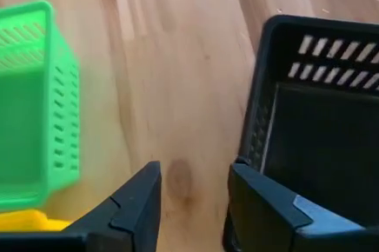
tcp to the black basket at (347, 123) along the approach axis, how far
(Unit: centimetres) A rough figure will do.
6 cm
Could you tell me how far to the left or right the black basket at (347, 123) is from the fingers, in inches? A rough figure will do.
right 4 in
